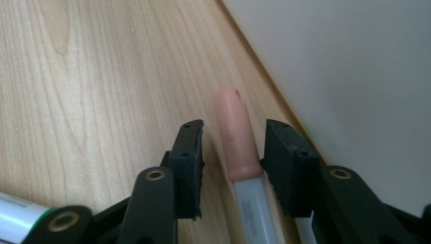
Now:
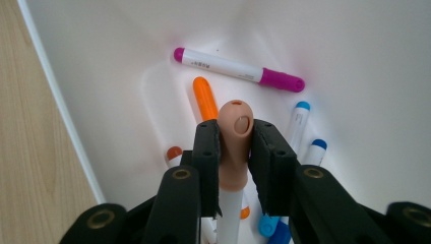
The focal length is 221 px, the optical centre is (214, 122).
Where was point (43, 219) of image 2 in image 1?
[52, 97]
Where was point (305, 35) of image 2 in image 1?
out of view
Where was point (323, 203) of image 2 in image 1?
on the gripper
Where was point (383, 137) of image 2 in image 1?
out of view
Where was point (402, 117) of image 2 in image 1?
out of view
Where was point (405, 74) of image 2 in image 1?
out of view
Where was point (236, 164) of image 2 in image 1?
moved
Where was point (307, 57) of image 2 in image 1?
out of view
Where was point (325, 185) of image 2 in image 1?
on the gripper
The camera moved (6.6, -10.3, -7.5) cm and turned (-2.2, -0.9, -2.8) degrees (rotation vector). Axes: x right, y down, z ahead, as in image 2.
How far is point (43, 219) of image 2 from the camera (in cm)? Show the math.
In image 1: (52, 97)
Lens distortion: small
Without the rotation = (52, 97) rotated by (2.2, 0.9, 2.8) degrees = (58, 81)
Shift in y = 81 - 219 = -138 px
Pixels from centre = 81 - 122 = -41 px
Depth = (focal length * move down - pixels from centre * move ahead) / shift = (221 * (-10.3) - (-41) * (-7.5)) / (-138) = (-2276.3 - 307.5) / (-138) = -2583.8 / (-138) = 18.7 cm
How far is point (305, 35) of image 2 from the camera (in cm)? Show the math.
In image 1: out of view, so can't triangulate
Estimated depth: about 20.3 cm
